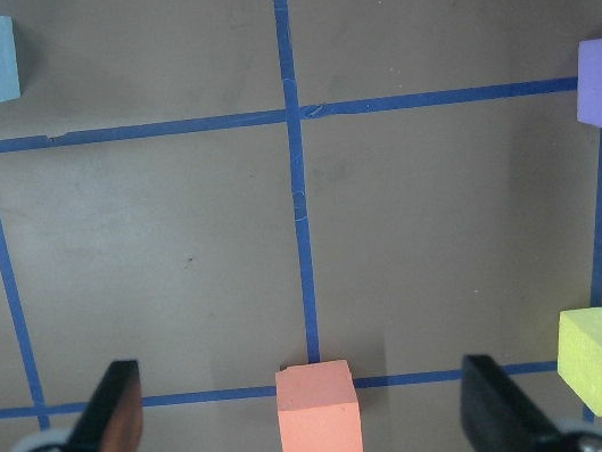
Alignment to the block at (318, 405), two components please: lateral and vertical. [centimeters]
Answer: 3 cm to the right / 14 cm down
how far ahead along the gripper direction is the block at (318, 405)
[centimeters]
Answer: 22 cm
